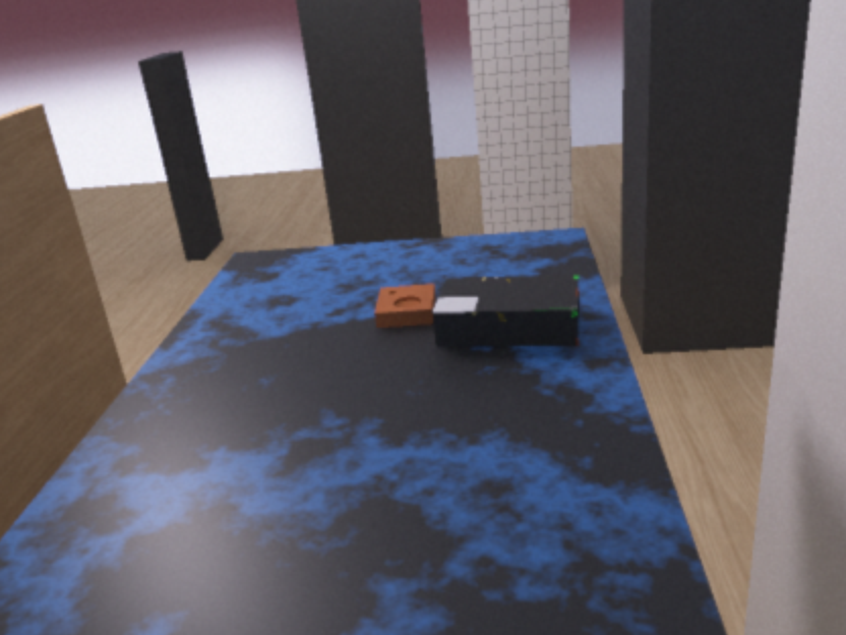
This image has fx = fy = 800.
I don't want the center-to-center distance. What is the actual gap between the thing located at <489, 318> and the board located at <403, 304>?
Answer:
Approximately 0.5 inches
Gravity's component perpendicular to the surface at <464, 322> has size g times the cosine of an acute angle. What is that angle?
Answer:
Approximately 88°
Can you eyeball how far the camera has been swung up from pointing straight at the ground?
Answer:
Approximately 66°
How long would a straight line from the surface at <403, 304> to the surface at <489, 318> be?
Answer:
Approximately 5.4 inches
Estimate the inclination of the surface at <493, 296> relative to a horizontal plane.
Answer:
Approximately 0°
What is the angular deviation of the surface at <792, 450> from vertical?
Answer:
Approximately 0°
